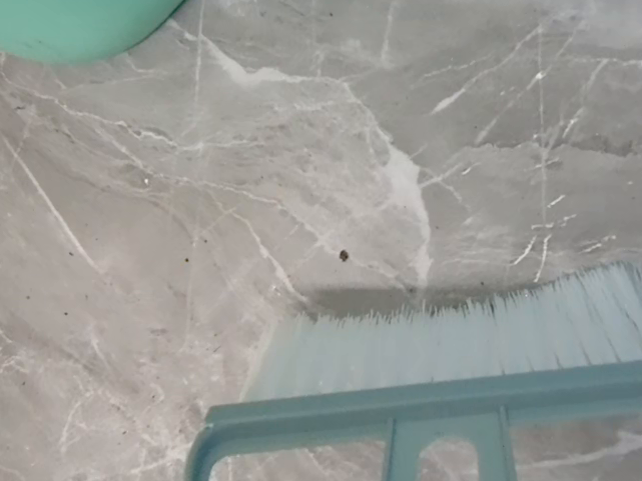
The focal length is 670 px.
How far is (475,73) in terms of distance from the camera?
20.1cm

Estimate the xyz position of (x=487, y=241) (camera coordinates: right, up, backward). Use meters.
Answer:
(0.048, 0.000, -0.189)

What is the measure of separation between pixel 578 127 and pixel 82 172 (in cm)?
16.9

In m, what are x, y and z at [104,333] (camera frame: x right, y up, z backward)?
(-0.066, -0.028, -0.236)

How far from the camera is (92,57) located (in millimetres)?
250

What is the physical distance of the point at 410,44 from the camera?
0.21m

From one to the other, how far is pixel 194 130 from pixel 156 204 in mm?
26

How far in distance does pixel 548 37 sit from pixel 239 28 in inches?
4.14

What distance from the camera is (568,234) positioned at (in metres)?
0.18

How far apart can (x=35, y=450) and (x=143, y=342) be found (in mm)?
47

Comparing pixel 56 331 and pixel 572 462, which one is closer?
pixel 572 462

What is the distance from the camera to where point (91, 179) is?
0.25 m

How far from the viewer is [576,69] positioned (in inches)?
7.39

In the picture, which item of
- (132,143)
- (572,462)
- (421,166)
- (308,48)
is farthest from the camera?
(132,143)

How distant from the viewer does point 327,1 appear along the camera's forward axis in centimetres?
22.8

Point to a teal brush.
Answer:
[453, 338]

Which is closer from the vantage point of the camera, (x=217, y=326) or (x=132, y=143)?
(x=217, y=326)

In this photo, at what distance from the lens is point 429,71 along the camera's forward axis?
8.16 inches
